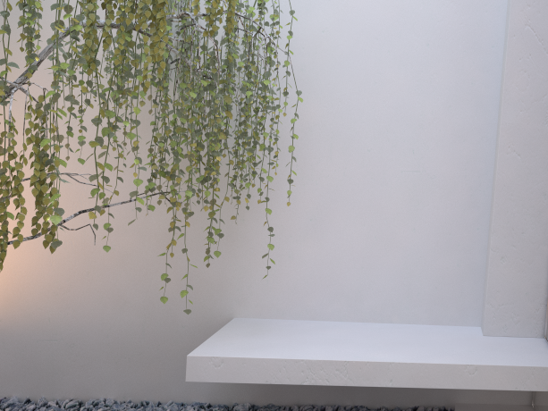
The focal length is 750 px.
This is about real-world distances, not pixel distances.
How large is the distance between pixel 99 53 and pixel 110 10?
1195 millimetres

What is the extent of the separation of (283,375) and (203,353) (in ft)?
1.06

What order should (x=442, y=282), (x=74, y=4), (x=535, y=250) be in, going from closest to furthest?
1. (x=535, y=250)
2. (x=442, y=282)
3. (x=74, y=4)

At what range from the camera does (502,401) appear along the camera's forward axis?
11.7 ft

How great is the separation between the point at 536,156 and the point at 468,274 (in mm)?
673

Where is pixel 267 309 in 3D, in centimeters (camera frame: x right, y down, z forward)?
(-1, 49, 376)

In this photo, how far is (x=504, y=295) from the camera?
3.35 metres

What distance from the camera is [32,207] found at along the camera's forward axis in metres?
3.94

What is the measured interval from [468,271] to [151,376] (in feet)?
5.07

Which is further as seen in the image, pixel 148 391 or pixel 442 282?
pixel 148 391

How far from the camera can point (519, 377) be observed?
288 centimetres

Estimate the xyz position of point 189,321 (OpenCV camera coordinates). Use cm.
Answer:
(-36, 54, 384)

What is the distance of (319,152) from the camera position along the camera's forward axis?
3.67 meters

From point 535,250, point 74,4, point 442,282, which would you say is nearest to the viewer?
point 535,250

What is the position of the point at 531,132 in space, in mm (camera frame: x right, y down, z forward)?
(1120, -338, 3282)

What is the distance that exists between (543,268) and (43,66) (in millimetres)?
2432

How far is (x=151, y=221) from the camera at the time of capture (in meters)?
3.84

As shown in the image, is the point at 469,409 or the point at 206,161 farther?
the point at 206,161

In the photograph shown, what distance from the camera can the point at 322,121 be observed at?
144 inches

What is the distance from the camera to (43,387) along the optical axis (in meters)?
3.99

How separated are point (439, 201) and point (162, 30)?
1.53 meters

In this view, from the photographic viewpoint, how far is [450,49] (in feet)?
11.5
